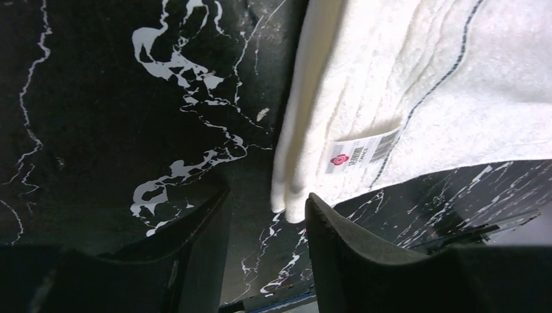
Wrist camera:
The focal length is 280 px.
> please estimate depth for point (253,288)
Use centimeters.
29.5cm, roughly.
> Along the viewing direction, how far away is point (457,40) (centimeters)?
It's roughly 13.0cm from the lens.
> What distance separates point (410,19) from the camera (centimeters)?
Approximately 11.1cm.
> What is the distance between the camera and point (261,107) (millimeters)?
About 117mm.
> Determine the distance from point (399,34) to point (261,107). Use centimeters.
About 6.4cm.
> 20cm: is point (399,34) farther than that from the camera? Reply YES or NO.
NO
